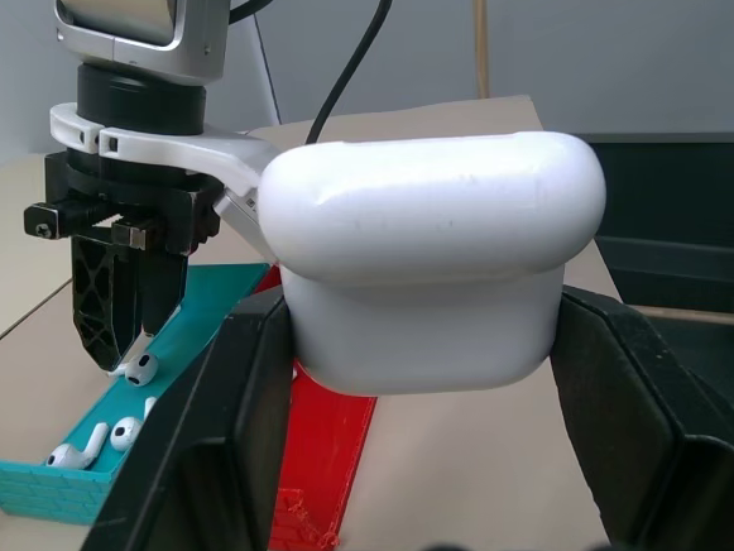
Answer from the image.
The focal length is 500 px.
Prompt: How far away does pixel x=8, y=396 sit from the point where this was shot? Don't use digits.
Response: Twenty-seven centimetres

Prompt: Pixel x=463, y=327 is it farther from camera than pixel x=183, y=399? Reply YES or NO.
Response: YES

Prompt: Seen from the camera, which is farther off, pixel x=542, y=353 or pixel x=110, y=389?
Response: Pixel x=110, y=389

Prompt: Is pixel x=188, y=144 out past 8 centimetres from the camera? Reply YES or NO.
Response: YES

Prompt: How far off is pixel x=469, y=514 from whoever took this picture? Don't use digits.
Response: Seventeen centimetres

